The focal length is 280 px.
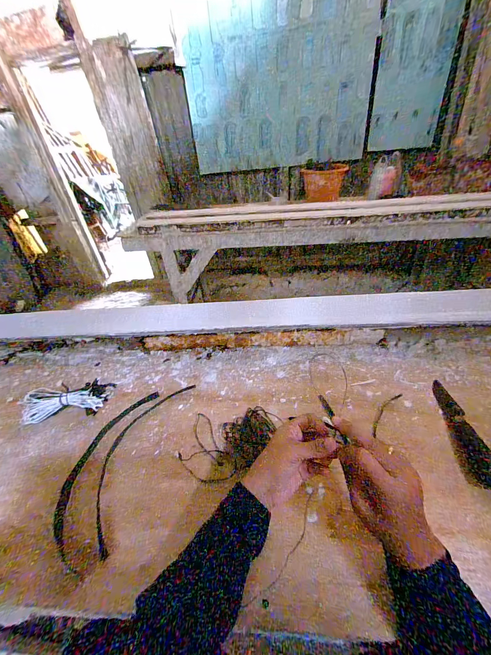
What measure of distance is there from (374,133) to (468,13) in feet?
2.248

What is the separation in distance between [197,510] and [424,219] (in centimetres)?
145.8

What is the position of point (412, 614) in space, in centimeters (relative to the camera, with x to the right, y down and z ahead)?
(18.1, 31.1, 29.9)

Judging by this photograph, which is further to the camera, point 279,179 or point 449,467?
point 279,179

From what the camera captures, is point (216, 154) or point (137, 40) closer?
point (137, 40)

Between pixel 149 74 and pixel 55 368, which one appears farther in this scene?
pixel 149 74

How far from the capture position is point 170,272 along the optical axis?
5.137ft

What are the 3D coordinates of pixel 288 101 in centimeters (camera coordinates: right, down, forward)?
(29.7, -156.7, 190.9)

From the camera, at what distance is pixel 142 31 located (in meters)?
1.689

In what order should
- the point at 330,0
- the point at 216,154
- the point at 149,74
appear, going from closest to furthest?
the point at 330,0
the point at 149,74
the point at 216,154

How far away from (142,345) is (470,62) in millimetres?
2401

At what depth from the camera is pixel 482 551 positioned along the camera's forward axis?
33.5 cm

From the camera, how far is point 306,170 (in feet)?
5.413

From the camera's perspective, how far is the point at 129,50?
1.578 m

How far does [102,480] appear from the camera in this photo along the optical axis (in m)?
0.417

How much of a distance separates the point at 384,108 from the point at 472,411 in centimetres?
211.8

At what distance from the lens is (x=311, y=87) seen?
184.2cm

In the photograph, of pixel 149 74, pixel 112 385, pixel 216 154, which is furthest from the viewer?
pixel 216 154

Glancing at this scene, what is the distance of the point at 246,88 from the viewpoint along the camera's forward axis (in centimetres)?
185.3

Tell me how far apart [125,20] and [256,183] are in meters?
1.220

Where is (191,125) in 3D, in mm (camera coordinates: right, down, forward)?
(-397, -1497, 2042)

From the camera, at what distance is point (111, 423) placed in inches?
19.94

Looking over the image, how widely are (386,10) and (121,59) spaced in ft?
5.118
